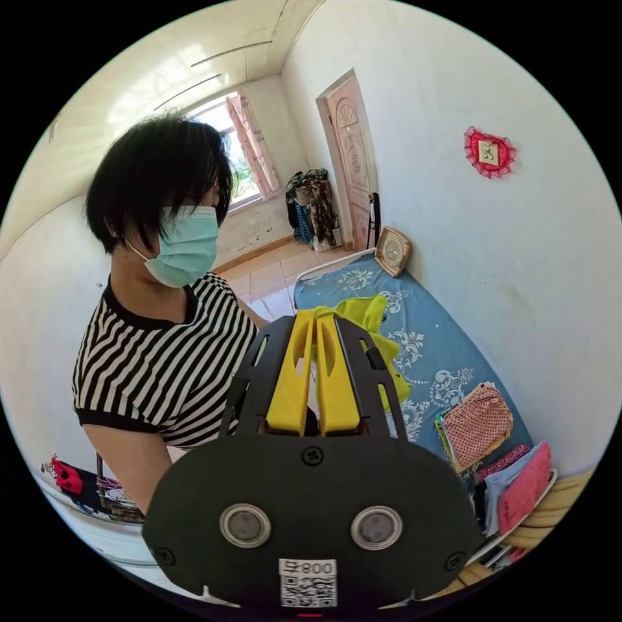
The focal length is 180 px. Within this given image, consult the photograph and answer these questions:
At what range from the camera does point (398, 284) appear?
1.27m

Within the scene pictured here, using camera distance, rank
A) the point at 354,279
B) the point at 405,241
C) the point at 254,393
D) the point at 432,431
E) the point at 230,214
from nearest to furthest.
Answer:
the point at 254,393 → the point at 432,431 → the point at 405,241 → the point at 354,279 → the point at 230,214

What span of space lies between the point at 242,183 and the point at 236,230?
31.93 inches

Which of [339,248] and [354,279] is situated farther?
[339,248]

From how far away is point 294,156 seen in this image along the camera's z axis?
2.12 metres

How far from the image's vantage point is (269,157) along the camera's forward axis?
2031 millimetres

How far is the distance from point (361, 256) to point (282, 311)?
1058mm

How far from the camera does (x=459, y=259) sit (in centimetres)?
76.6

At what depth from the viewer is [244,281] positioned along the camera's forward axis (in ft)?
9.04

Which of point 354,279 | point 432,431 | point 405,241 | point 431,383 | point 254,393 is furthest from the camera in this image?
point 354,279

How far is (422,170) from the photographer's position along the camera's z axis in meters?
0.70

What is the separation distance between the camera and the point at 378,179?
3.620ft

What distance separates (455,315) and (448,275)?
0.27 meters

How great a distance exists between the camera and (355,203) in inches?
71.17

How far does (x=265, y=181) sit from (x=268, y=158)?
0.36m

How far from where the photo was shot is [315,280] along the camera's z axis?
152.7cm

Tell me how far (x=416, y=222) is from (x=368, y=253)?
1.840 feet

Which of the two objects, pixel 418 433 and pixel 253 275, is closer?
pixel 418 433

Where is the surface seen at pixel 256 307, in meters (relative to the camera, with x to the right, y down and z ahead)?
(-0.684, -0.113, 2.235)

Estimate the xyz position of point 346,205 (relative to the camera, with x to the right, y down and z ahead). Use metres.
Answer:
(0.442, -1.387, 2.001)

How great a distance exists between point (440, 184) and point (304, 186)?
1783mm

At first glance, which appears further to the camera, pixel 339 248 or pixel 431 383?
pixel 339 248

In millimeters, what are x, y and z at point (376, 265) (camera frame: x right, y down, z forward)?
(557, -426, 1447)
